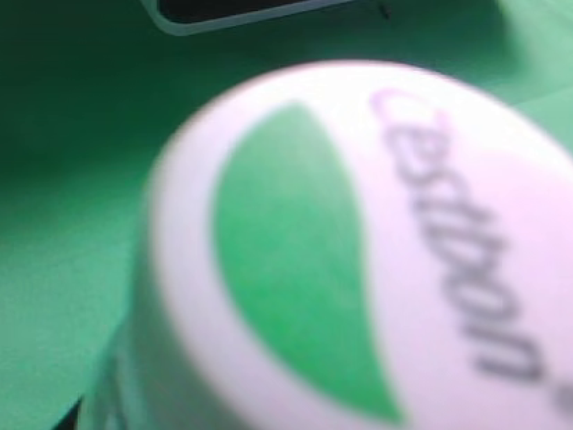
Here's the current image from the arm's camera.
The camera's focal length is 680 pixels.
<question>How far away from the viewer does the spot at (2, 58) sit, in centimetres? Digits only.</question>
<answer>47.2</answer>
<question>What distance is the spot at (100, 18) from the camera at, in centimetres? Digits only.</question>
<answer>51.7</answer>
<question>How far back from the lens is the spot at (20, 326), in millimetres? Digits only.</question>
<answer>371</answer>
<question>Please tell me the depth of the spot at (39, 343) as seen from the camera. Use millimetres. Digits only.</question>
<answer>369</answer>
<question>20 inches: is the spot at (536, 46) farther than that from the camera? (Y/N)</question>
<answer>Y</answer>
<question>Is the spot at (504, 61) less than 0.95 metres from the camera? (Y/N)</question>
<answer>Y</answer>
